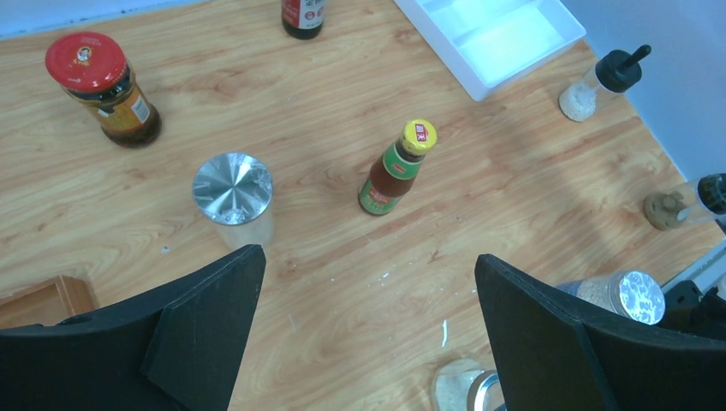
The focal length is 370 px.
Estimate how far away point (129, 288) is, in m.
0.420
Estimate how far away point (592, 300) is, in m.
0.416
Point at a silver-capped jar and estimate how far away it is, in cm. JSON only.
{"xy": [233, 193], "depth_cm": 32.4}
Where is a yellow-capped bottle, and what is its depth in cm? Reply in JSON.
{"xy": [398, 167], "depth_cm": 38.0}
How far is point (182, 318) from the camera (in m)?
0.087
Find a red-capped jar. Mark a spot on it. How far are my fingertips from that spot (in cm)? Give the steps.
Where the fingertips would meet: at (367, 255), depth ~ 14.9 cm
Red-capped jar: at (103, 90), depth ~ 35.9 cm
Forward = object depth - fingertip depth = 35.9 - 14.9 = 21.0 cm
Right of the fingertips ~ -26.2 cm
Down from the fingertips ~ -13.6 cm
Total distance = sqrt(forward**2 + right**2 + down**2) = sqrt(21.0**2 + (-26.2)**2 + (-13.6)**2) = 36.2 cm
